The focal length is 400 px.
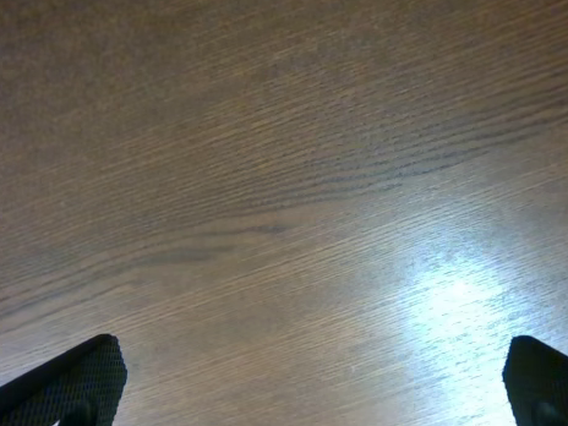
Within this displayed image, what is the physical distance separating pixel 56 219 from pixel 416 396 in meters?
0.274

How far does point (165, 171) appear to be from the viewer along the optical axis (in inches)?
9.40

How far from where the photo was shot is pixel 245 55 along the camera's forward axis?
221 mm

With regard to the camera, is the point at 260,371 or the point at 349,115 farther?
the point at 260,371

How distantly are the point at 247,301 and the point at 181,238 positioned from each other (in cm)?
6.0

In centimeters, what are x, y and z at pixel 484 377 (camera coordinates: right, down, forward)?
(15.1, 12.5, 28.9)

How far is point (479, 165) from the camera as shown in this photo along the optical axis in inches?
9.52

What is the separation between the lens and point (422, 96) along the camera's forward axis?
22.9 centimetres

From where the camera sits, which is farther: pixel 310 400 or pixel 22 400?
pixel 310 400

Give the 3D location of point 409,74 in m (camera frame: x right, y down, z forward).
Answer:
(0.073, -0.081, 0.225)

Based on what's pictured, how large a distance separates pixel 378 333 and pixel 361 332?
0.012 meters

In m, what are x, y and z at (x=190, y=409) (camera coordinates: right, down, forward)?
(-0.067, 0.141, 0.289)

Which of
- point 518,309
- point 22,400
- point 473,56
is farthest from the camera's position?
point 518,309

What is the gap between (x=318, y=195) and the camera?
245 mm

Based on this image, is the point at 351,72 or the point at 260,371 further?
the point at 260,371

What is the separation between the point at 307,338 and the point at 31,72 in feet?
0.751

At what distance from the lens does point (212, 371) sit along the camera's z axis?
280 mm

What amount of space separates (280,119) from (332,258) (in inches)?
3.72

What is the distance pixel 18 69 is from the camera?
0.725 feet

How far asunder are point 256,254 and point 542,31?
217mm

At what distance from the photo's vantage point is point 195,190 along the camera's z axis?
24.2 centimetres

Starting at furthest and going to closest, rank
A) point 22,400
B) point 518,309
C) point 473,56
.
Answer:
1. point 518,309
2. point 473,56
3. point 22,400

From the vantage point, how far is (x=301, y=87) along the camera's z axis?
0.226m
